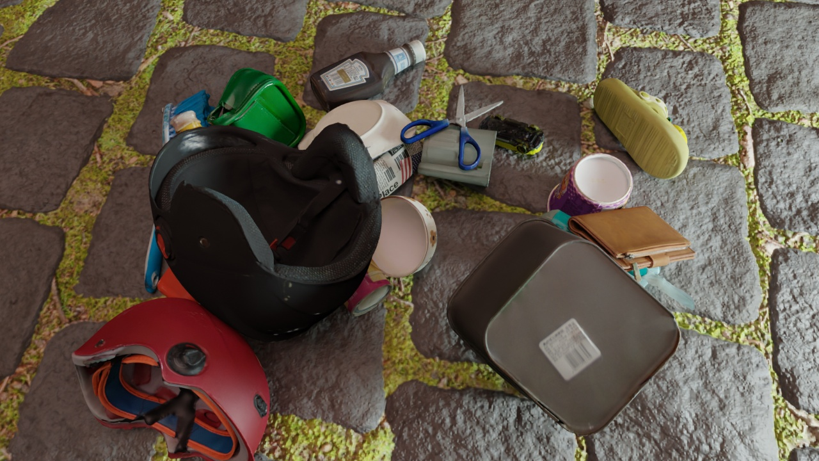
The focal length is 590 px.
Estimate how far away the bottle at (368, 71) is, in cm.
97.1
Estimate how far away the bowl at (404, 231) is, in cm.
82.5
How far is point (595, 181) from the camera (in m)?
0.79
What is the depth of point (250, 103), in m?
0.85
